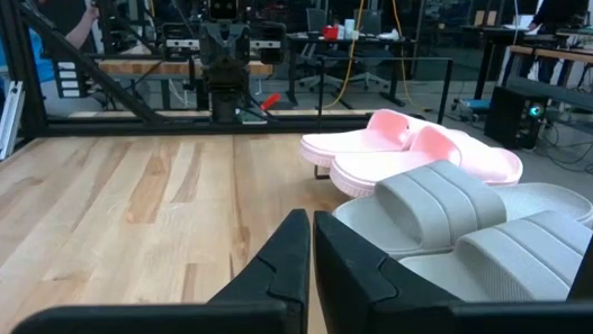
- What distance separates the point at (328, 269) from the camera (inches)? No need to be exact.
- 3 inches
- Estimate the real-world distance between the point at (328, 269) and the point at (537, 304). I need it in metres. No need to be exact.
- 0.05 metres
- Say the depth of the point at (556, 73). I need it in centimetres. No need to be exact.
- 335 centimetres
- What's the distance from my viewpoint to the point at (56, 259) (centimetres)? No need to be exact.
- 36 centimetres
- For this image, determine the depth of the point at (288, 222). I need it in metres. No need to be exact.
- 0.10 metres
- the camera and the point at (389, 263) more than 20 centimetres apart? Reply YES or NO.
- NO
